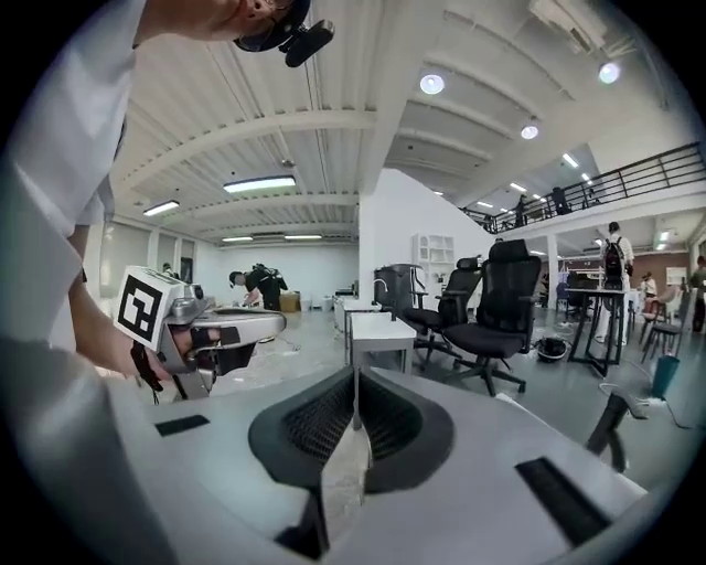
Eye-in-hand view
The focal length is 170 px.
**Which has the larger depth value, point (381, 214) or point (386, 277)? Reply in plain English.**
Of the pair point (381, 214) and point (386, 277), the one farther out is point (381, 214).

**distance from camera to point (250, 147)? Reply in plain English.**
In camera coordinates, point (250, 147) has a depth of 1.6 m.

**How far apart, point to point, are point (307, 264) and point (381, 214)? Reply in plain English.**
The distance of point (307, 264) from point (381, 214) is about 3.4 m.

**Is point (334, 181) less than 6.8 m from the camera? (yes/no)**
yes

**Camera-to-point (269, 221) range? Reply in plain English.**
From the lens, point (269, 221) is about 4.5 m away.

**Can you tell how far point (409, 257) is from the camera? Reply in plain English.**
The camera is separated from point (409, 257) by 3.6 m.

